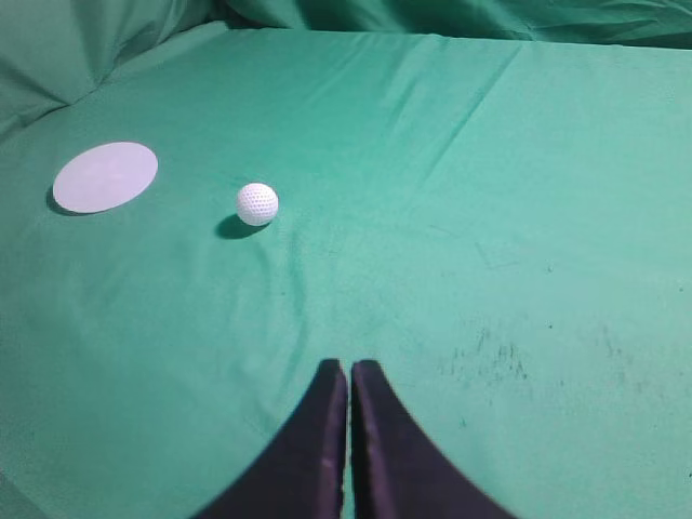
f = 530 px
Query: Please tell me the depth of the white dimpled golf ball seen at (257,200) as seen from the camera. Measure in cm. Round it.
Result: The camera is 49 centimeters from the white dimpled golf ball seen at (257,200).
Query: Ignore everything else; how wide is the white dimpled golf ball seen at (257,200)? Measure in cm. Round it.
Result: About 4 centimeters, judging by the image.
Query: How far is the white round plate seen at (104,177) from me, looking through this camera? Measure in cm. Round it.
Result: Looks like 65 centimeters.
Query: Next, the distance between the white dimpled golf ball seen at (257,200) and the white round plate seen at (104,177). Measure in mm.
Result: Roughly 266 millimeters.
